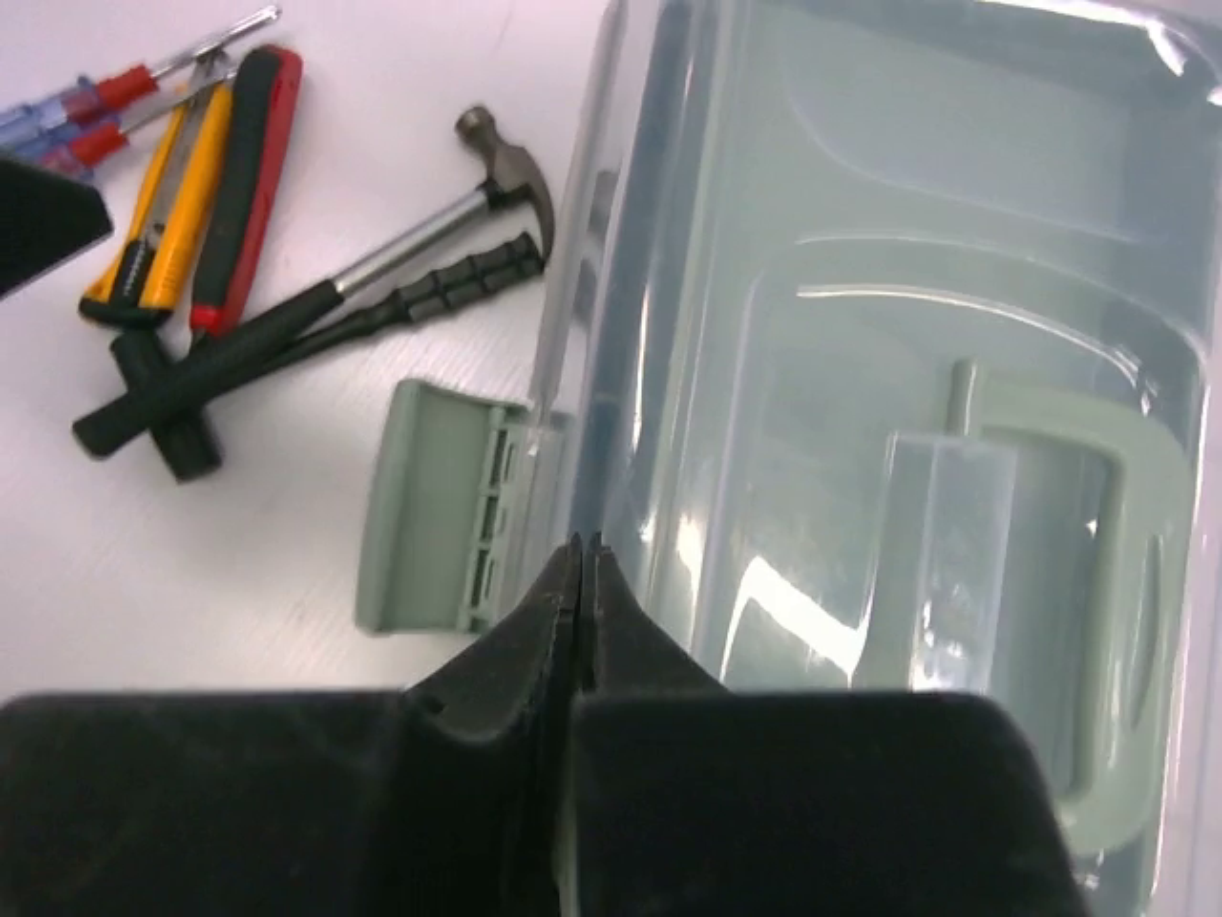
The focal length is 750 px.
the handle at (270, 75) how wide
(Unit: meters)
around 0.026 meters
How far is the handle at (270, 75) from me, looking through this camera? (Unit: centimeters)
around 33.8 centimeters
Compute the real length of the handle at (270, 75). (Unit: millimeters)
around 135 millimeters
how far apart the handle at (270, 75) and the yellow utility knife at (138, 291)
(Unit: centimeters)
around 11.6 centimeters
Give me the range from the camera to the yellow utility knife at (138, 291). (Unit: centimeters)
around 34.3 centimeters
